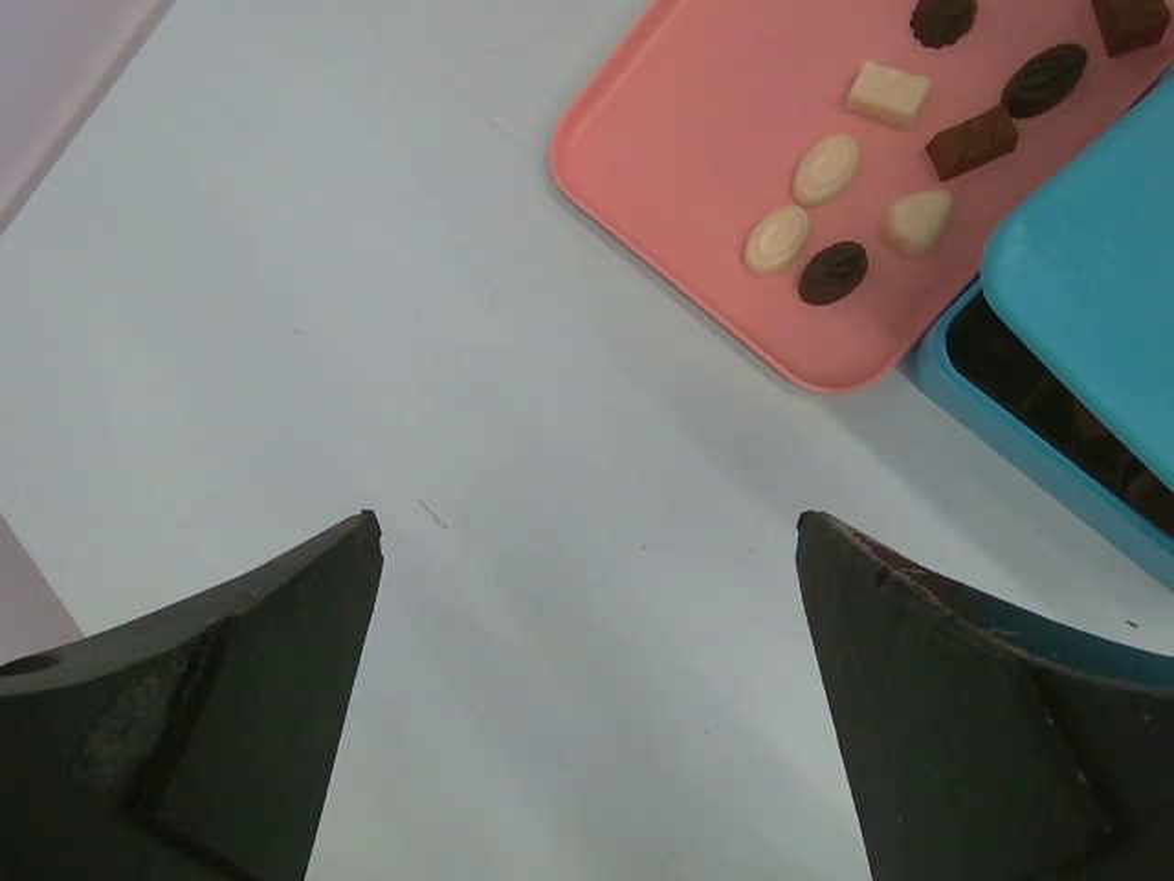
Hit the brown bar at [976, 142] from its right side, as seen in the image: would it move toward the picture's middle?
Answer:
yes
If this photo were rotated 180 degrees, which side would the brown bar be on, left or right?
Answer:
left
